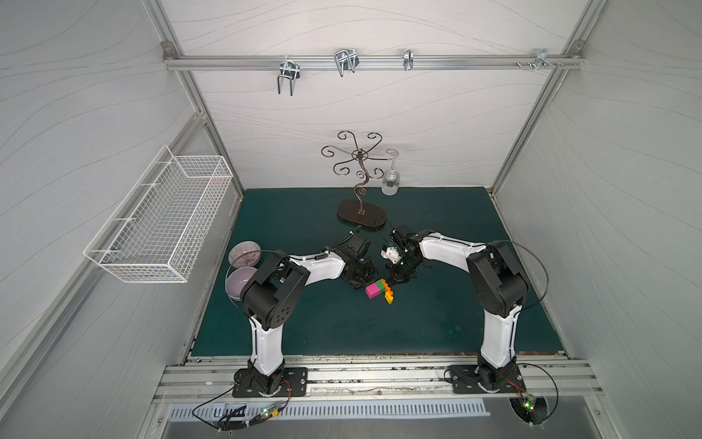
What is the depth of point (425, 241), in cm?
70.0
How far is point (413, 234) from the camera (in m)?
0.817
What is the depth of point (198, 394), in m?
0.731
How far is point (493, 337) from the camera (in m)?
0.608
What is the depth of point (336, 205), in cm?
116.6
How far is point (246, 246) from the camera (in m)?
1.003
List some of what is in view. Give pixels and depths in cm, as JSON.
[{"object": "bronze scroll glass stand", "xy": [355, 211], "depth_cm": 112.9}]
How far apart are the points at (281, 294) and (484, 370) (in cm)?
53.7
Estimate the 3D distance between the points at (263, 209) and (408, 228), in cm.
66.1
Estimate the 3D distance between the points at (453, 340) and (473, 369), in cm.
8.8
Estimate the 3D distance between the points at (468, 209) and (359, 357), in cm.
76.5
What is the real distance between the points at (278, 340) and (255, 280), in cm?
17.6
